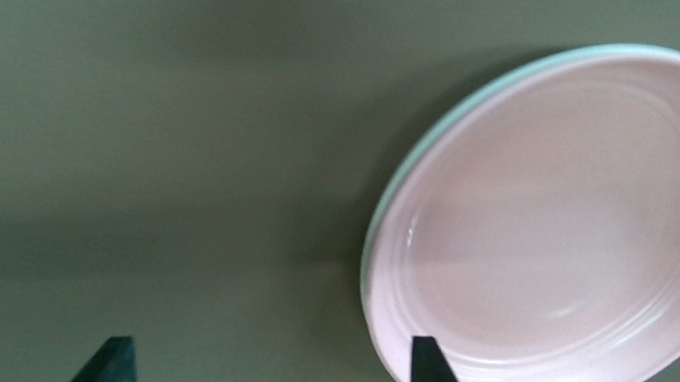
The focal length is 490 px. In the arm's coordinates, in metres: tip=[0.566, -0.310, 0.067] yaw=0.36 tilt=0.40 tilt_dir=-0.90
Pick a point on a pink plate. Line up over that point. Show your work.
Pink plate: pixel (536, 231)
Spot straight below the gripper: (262, 232)
Error right in the picture ≈ 0.134 m
Error up in the picture ≈ -0.009 m
Picture right, in the arm's axes = (cos(yaw), sin(yaw)) = (cos(0.36), sin(0.36)) = (0.936, 0.352)
Picture up, in the arm's axes = (-sin(yaw), cos(yaw)) = (-0.352, 0.936)
Move = error right × picture right + error up × picture up = 0.134 × (0.936, 0.352) + (-0.009) × (-0.352, 0.936) = (0.129, 0.039) m
New position = tip + move = (0.566, -0.310) + (0.129, 0.039) = (0.695, -0.271) m
Distance to move = √(0.129² + 0.039²) = 0.135 m
Already lined up (within 0.02 m)? 0.135 ≥ 0.02, so no
